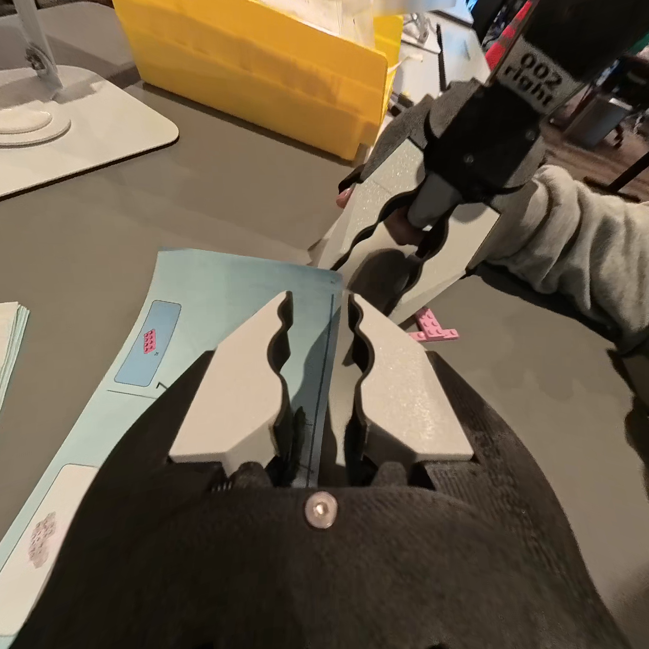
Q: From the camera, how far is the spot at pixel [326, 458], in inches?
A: Its depth is about 6.2 in.
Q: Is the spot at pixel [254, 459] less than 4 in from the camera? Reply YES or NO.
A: YES.
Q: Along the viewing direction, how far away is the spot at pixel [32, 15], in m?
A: It's about 0.228 m away.
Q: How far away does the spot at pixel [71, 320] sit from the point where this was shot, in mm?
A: That's 162 mm.
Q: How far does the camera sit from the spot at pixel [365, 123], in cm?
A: Around 29.7 cm.
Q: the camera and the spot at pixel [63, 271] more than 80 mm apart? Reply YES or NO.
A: YES.
